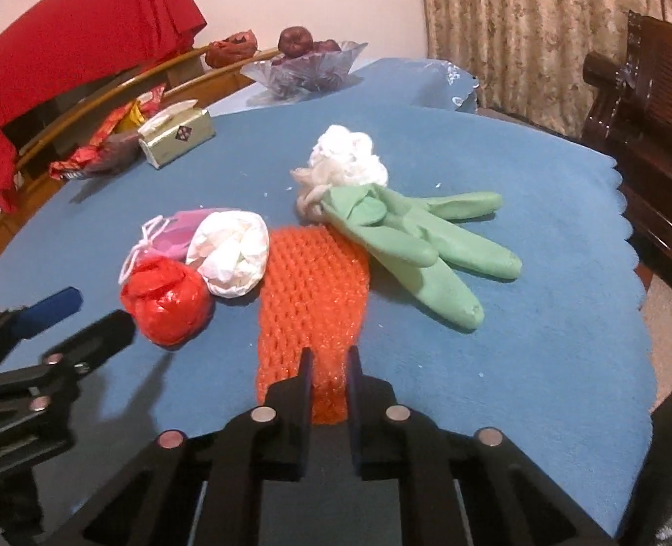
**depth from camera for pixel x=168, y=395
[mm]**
145 millimeters.

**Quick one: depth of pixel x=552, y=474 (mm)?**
85 millimeters.

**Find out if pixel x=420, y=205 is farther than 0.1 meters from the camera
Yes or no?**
Yes.

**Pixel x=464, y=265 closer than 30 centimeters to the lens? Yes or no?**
Yes.

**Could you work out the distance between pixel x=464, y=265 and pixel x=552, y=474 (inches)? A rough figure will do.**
5 inches.

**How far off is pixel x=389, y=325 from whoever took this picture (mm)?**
156 millimeters.

